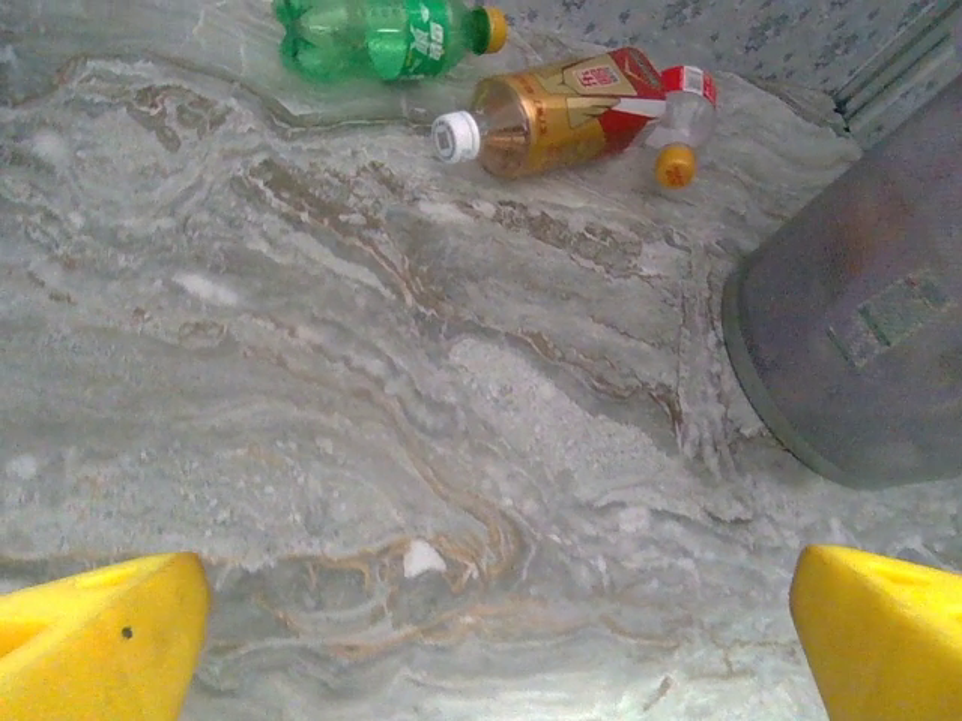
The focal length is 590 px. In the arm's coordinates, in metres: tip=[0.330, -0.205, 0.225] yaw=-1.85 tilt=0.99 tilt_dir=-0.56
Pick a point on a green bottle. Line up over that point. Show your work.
Green bottle: at (388, 41)
Where the gripper would land: (314, 639)
Offset right in the picture ≈ -0.011 m, ignoring height (the point only appears right of the landing spot because of the viewpoint)
Offset up in the picture ≈ 0.339 m
Picture right, in the arm's axes = (cos(yaw), sin(yaw)) = (cos(-1.85), sin(-1.85)) = (-0.276, -0.961)
Picture up, in the arm's axes = (-sin(yaw), cos(yaw)) = (0.961, -0.276)
Move = offset right × picture right + offset up × picture up = -0.011 × (-0.276, -0.961) + 0.339 × (0.961, -0.276) = (0.329, -0.083) m
Goal = tip + move = (0.330, -0.205) + (0.329, -0.083) = (0.659, -0.288) m
Length of the move = √(0.329² + (-0.083)²) = 0.339 m
Already lined up (within 0.02 m)? 0.339 ≥ 0.02, so no
